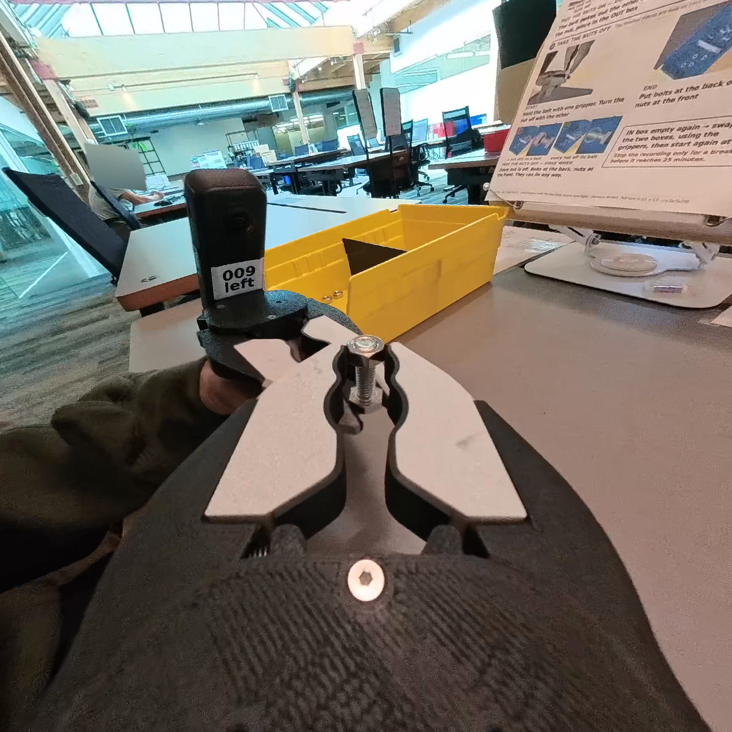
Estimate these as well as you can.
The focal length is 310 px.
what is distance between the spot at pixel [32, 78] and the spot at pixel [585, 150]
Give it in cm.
Estimated: 703.6 cm.
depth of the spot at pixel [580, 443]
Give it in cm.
I'd estimate 22.8 cm.
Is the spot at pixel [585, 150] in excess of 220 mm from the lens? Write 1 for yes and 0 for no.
1
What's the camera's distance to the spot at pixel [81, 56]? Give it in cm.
Approximately 439.1 cm.
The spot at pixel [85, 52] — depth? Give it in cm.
I'd say 439.6 cm.
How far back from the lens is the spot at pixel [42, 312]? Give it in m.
Maybe 3.282 m.
